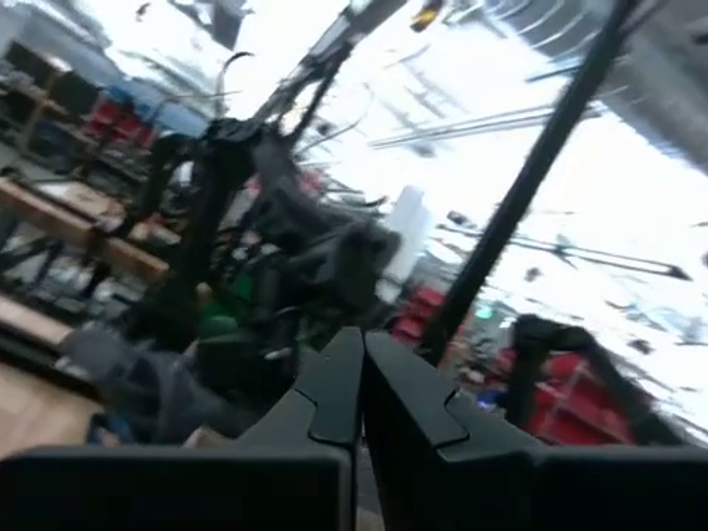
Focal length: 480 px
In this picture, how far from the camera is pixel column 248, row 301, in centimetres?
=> I'd say 43.2 cm.
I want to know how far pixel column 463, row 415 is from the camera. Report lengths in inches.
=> Pixel column 463, row 415 sits about 2.6 in away.
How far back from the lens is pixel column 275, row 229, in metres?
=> I'd say 0.440 m.
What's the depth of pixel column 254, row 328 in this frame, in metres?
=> 0.402 m or so.
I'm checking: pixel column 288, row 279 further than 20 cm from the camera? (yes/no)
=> yes
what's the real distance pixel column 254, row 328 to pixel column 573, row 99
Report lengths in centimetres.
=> Best guess: 65.7 cm.
